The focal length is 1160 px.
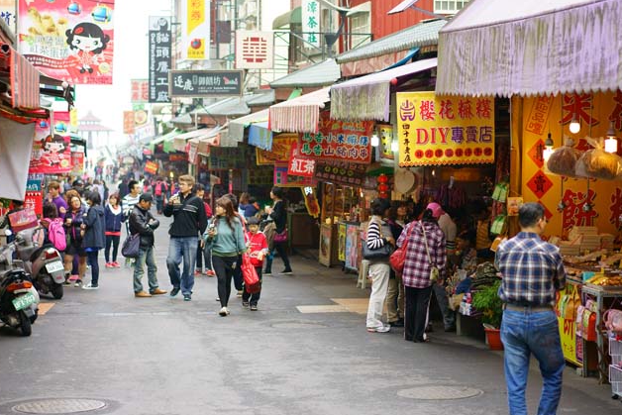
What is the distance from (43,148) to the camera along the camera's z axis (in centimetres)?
2767

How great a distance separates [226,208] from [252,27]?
34.1 metres

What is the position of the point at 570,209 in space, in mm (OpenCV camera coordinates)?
(3465, 27, 15497)

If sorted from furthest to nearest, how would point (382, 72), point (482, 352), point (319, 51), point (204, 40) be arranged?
point (204, 40) → point (319, 51) → point (382, 72) → point (482, 352)

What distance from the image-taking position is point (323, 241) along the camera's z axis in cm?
2826

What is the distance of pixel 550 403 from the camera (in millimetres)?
9250

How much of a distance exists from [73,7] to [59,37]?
851mm

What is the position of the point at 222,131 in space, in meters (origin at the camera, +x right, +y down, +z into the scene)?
(-2.53, -2.18, 33.18)

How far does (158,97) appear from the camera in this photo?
62.8 m

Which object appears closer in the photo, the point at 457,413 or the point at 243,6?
the point at 457,413

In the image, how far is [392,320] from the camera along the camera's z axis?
1686 centimetres

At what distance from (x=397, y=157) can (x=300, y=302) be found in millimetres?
6142

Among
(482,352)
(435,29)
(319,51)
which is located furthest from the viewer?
(319,51)

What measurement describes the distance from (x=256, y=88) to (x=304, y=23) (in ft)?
33.8

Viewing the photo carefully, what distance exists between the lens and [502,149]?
643 inches

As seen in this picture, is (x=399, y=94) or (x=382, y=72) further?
(x=382, y=72)

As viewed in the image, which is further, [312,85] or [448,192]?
[312,85]

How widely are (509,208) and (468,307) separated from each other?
1446 mm

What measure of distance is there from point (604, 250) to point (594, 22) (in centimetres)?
525

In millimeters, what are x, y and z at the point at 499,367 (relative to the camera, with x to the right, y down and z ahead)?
(2148, 1824, 13277)

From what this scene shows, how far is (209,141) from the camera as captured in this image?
34.4 metres

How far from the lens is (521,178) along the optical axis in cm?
1538

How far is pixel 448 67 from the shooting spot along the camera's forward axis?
45.0 ft
